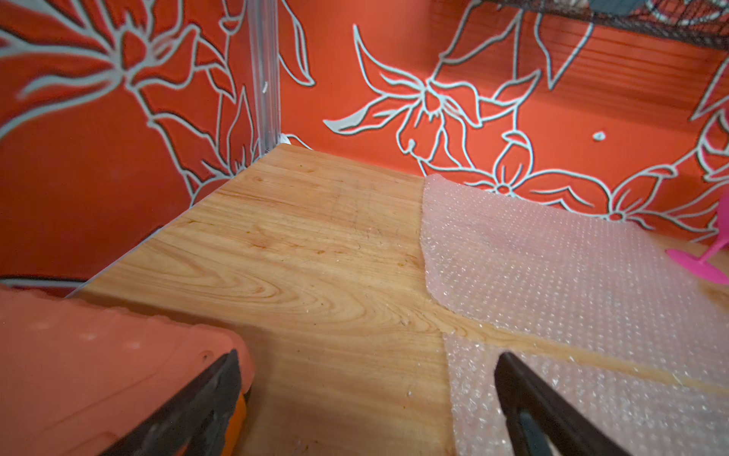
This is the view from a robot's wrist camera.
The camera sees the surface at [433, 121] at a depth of 50.2 cm.
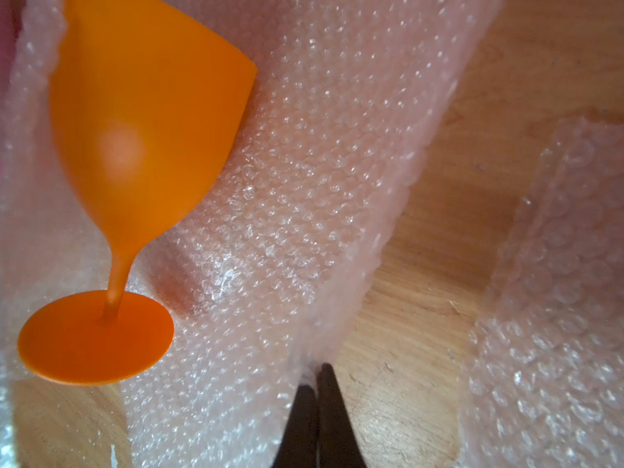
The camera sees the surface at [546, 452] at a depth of 10.9 cm.
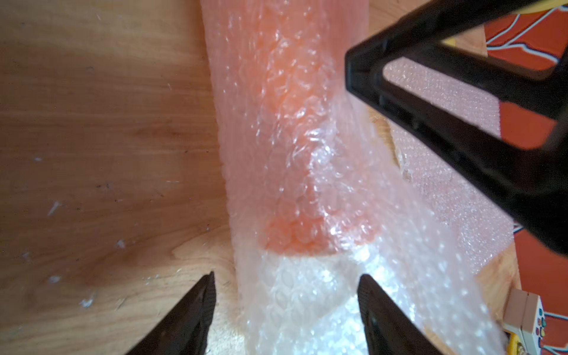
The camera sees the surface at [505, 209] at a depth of 6.2 cm.
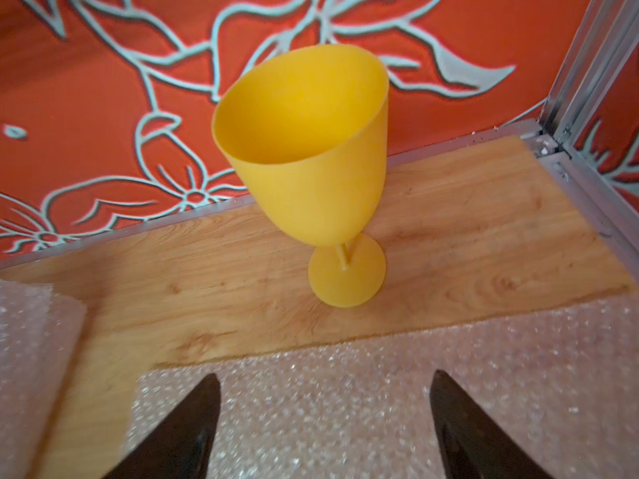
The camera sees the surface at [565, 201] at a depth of 24.1 cm.
